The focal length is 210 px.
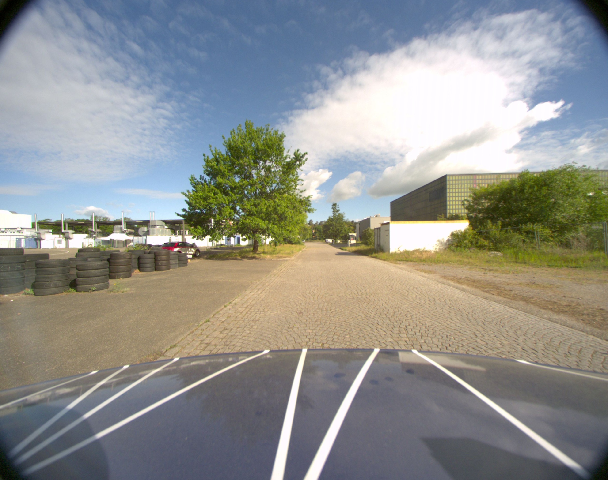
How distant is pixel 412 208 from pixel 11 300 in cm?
4654

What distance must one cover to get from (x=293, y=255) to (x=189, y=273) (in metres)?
10.6

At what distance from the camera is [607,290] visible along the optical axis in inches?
235

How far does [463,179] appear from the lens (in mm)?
30149

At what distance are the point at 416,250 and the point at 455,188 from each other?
2019cm

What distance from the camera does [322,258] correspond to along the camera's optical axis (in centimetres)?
1748

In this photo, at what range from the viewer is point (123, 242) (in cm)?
5545

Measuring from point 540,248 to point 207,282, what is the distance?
781 inches

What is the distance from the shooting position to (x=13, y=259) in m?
5.97

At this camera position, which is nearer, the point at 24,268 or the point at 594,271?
the point at 24,268

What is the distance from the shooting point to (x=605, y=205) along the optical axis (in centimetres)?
1462

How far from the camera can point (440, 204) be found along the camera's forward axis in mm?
32321

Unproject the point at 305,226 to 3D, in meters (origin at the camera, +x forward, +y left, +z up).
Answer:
(43.66, 0.01, 3.14)

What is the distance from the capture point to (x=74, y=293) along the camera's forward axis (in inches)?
234

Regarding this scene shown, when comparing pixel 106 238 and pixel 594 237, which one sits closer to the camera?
pixel 594 237

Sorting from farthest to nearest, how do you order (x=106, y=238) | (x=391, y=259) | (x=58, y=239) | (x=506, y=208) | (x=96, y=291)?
(x=58, y=239), (x=106, y=238), (x=506, y=208), (x=391, y=259), (x=96, y=291)

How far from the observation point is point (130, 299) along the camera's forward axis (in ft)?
19.0

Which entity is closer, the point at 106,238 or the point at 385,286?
the point at 385,286

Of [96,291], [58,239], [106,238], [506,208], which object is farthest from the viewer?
[58,239]

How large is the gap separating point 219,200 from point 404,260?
13260 mm

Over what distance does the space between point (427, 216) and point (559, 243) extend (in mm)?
21422

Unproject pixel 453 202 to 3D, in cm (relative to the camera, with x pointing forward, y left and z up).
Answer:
(3034, -2110, 563)

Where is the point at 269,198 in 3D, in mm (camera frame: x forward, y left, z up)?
(20693, 3502, 4238)
